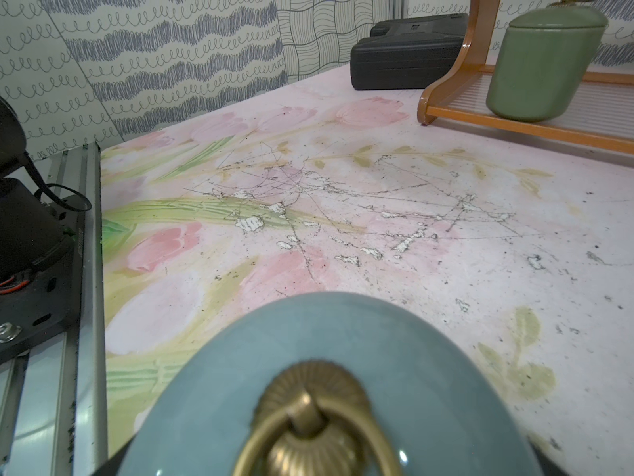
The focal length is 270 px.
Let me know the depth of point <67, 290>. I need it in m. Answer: 0.208 meters.
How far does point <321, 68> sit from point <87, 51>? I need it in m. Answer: 0.442 meters.
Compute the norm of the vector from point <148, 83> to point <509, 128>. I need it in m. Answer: 0.553 meters.
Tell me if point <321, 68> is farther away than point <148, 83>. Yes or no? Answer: Yes.
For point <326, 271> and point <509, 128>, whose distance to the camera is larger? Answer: Point <509, 128>.
